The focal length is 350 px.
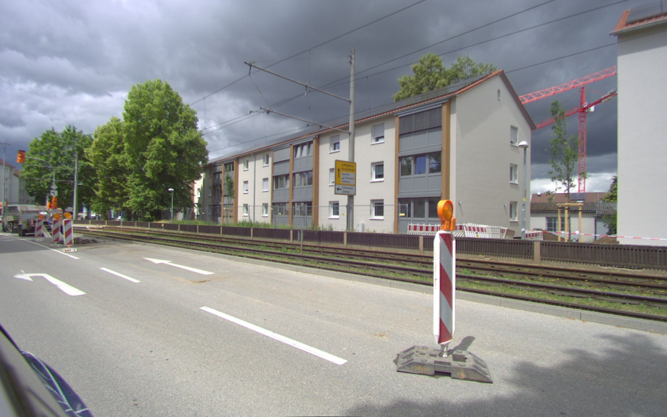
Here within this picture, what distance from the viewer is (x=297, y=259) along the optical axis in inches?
486

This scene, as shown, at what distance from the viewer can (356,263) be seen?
10517mm

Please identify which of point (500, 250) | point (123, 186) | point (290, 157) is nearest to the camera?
point (500, 250)

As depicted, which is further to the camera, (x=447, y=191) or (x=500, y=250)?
(x=447, y=191)

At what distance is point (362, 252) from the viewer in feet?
46.1

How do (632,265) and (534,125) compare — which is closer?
(632,265)

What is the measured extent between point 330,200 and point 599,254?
20082 mm

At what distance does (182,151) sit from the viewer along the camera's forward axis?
4326 centimetres

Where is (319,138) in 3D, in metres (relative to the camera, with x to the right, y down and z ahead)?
(-0.73, -5.66, 29.48)

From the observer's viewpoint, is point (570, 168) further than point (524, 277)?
Yes

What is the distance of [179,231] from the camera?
30.4 meters

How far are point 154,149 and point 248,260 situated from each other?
33.2 metres

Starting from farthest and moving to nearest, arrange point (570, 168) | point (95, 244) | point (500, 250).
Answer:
point (95, 244) → point (570, 168) → point (500, 250)

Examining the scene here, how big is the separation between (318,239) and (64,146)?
2126 inches

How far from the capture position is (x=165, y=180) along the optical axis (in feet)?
140

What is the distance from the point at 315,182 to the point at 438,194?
39.4 feet

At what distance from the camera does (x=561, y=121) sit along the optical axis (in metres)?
12.9

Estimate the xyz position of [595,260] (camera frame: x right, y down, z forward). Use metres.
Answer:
(7.50, 1.45, 9.71)

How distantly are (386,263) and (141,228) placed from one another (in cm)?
3460

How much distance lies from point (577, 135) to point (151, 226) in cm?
3614

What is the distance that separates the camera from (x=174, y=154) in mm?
41682

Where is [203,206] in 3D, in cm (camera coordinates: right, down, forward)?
(-1833, -6, 5075)

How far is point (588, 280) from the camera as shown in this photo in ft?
25.9
